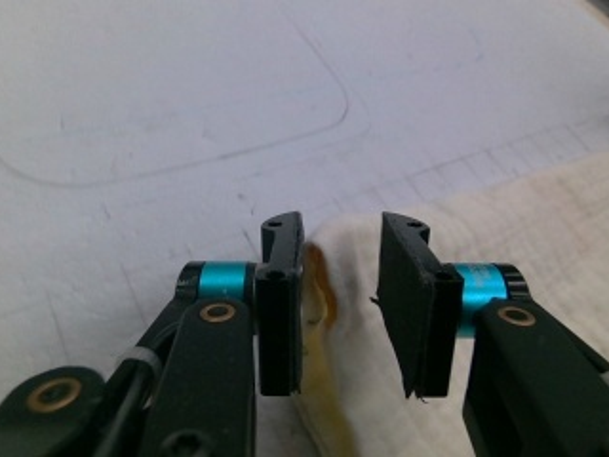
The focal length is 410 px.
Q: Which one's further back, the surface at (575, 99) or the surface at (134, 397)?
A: Out of the surface at (575, 99) and the surface at (134, 397), the one further from the camera is the surface at (575, 99).
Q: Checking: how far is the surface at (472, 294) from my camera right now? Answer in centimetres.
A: The distance between the lens and the surface at (472, 294) is 7.8 cm.
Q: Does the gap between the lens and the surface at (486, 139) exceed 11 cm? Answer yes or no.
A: Yes
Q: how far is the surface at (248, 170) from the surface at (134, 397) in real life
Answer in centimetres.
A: The real-world distance between the surface at (134, 397) and the surface at (248, 170) is approximately 10.6 cm.
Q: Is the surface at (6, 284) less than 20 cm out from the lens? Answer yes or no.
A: Yes
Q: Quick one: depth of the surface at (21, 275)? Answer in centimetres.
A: Relative to the camera, the surface at (21, 275) sits at a depth of 11.0 cm.
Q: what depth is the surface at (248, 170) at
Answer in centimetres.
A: The surface at (248, 170) has a depth from the camera of 15.4 cm.
